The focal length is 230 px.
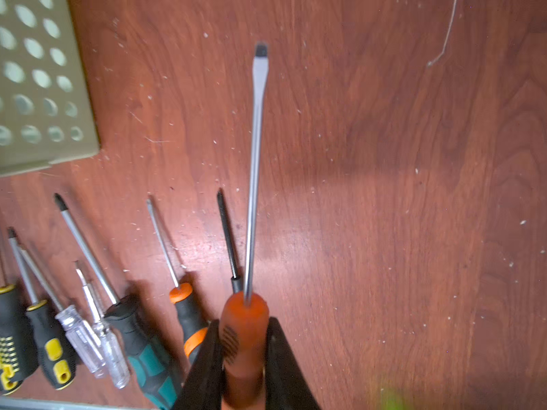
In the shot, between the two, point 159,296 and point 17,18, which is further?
point 159,296

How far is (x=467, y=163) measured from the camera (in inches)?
6.28

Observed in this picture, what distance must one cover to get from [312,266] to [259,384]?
0.362ft

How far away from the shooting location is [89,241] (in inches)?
7.30

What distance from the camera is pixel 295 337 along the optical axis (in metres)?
0.201

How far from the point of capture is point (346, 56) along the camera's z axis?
0.145m

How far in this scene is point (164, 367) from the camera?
0.195 meters

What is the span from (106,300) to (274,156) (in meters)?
0.199

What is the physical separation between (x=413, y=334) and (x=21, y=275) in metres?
0.357

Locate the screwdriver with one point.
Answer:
(253, 185)

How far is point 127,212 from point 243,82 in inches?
5.20

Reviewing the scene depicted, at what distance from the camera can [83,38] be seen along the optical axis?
14.4cm

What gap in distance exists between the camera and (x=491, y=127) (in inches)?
6.05

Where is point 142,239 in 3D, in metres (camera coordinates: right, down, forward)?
(-0.111, 0.027, 0.183)

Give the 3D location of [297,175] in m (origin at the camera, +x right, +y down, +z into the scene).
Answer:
(0.015, -0.019, 0.165)

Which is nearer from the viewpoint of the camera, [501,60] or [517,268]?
[501,60]

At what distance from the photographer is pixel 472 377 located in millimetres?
202

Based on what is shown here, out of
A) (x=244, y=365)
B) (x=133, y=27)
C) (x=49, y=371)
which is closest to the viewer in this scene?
(x=244, y=365)
